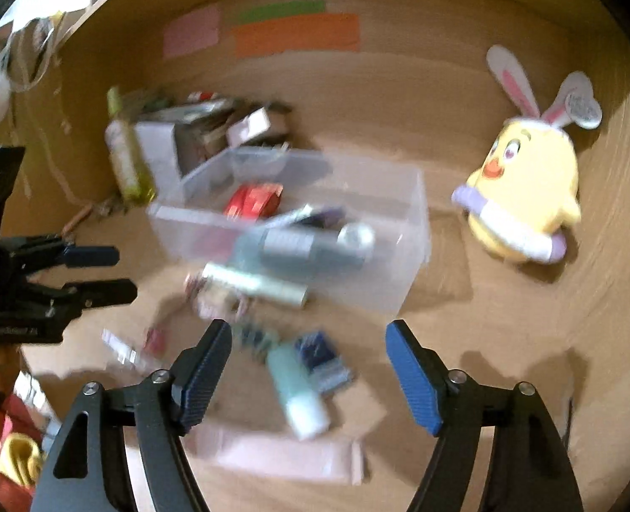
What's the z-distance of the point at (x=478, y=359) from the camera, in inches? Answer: Its depth is about 7.1 inches.
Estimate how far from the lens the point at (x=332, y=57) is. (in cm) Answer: It's about 29.9 centimeters away.
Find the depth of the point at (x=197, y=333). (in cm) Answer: Maybe 20.6 centimeters.
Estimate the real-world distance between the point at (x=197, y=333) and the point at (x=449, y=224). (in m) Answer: Around 0.334 meters, point to point.
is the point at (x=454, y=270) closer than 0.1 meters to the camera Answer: no
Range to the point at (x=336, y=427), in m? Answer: The point at (x=336, y=427) sits about 0.151 meters away.
